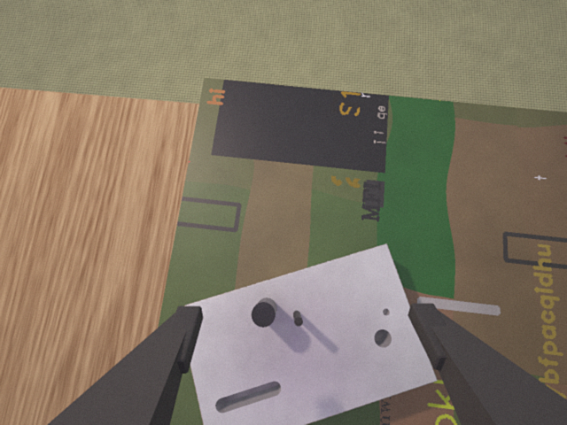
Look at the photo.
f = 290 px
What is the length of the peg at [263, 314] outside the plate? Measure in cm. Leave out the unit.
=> 3
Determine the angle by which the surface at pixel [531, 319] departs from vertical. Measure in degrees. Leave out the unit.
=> 90
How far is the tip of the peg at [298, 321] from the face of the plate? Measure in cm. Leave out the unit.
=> 3
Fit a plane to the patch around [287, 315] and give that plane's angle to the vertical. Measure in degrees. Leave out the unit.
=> 90
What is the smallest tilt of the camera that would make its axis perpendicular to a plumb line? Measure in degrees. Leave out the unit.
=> 79
